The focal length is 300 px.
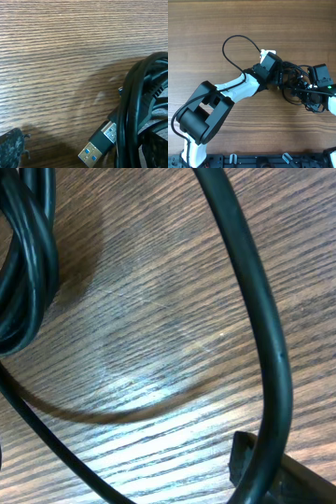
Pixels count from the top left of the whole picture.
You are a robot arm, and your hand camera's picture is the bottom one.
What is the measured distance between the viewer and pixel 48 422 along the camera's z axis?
141 mm

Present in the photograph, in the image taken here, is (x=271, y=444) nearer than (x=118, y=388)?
Yes

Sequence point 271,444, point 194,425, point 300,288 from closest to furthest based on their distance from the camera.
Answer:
point 271,444 → point 300,288 → point 194,425

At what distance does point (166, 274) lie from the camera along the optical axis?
10.4cm

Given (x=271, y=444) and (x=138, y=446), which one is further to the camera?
(x=138, y=446)

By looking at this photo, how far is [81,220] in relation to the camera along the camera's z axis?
10.2 cm

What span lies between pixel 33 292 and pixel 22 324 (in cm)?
1.8

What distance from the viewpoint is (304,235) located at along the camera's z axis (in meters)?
0.093

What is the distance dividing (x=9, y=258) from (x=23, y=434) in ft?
0.313

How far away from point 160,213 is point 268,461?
7.7 cm

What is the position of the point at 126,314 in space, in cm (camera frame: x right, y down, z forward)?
(-1.6, -0.8, 11.2)

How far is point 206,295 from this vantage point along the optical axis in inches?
4.10

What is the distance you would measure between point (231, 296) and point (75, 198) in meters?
0.062

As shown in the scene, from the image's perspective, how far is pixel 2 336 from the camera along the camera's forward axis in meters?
0.107

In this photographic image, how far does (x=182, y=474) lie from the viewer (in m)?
0.136

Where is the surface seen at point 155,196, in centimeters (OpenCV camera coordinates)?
(-0.4, -4.4, 9.5)

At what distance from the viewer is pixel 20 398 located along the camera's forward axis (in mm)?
139
